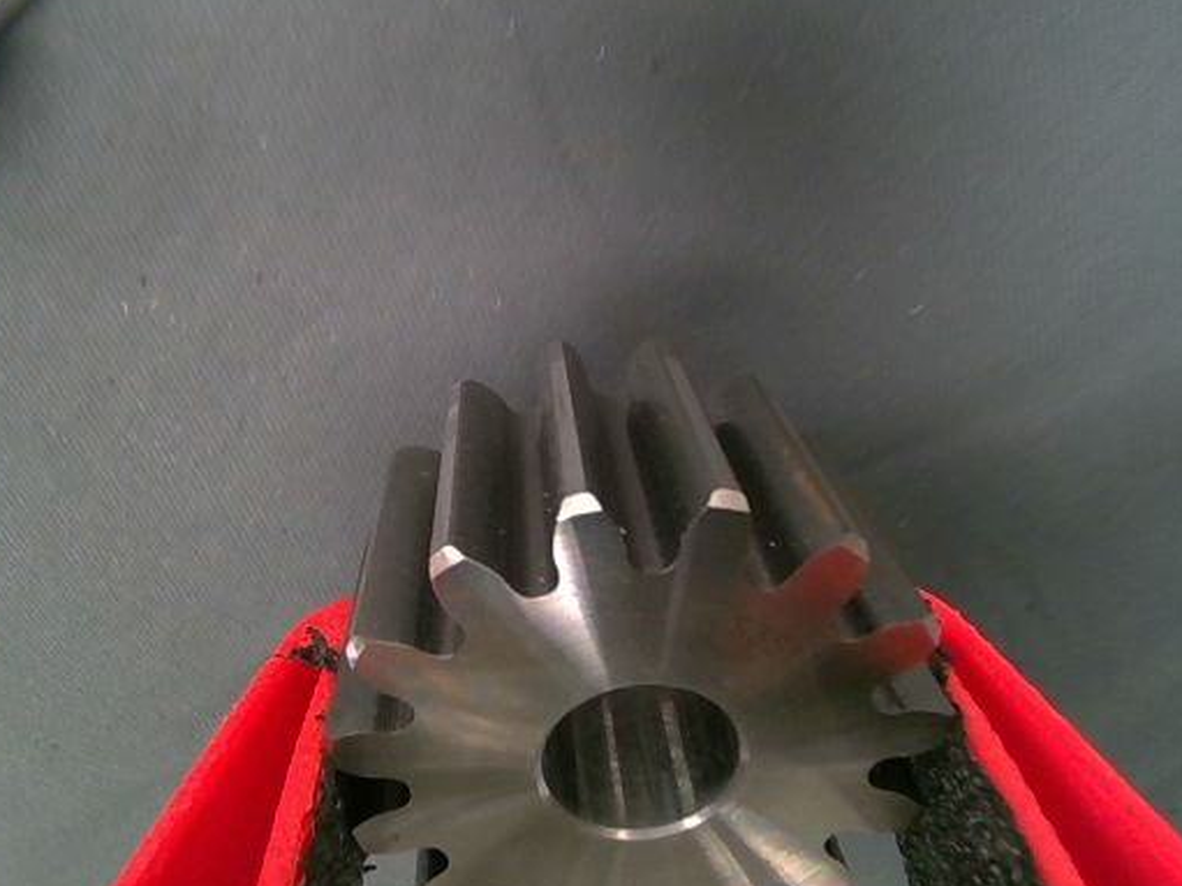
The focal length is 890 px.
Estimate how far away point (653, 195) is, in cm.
12.1
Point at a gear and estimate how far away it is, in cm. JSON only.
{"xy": [634, 709], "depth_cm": 7.9}
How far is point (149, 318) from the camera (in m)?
0.130
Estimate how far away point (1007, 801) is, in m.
0.064
